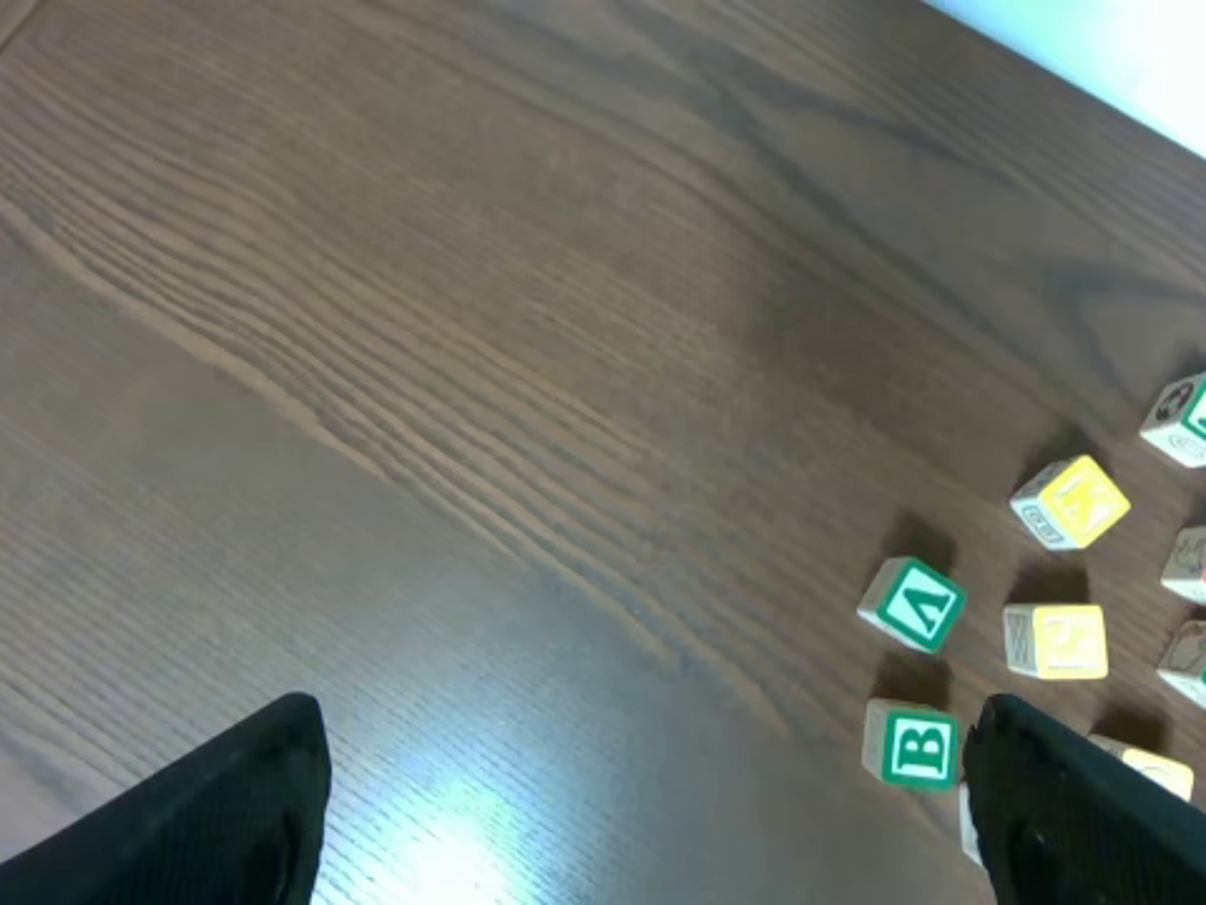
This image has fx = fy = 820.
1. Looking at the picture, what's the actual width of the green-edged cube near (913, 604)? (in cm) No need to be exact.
4 centimetres
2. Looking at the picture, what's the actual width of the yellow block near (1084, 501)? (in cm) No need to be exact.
3 centimetres
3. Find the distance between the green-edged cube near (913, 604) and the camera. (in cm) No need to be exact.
35 centimetres
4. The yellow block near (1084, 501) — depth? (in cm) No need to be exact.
35 centimetres
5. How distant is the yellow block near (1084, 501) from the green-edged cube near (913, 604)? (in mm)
88 millimetres
